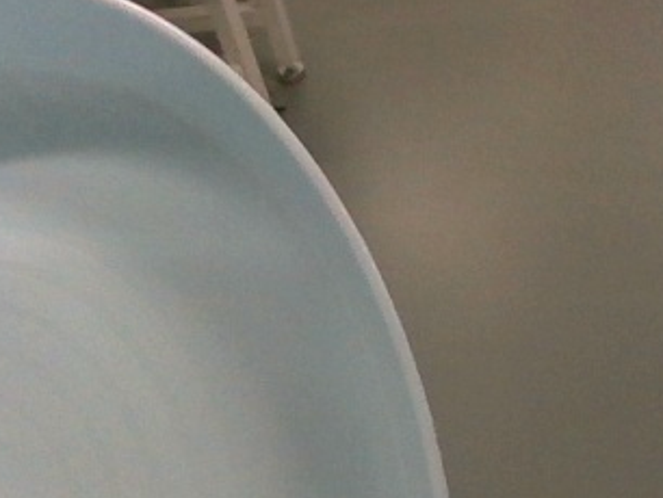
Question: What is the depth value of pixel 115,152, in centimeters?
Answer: about 13.6 cm

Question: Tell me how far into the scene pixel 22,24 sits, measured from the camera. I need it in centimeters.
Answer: about 13.4 cm

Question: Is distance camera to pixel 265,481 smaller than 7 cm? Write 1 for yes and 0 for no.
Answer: 0

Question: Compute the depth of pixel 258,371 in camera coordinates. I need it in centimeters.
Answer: about 12.0 cm

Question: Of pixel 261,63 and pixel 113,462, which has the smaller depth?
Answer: pixel 113,462

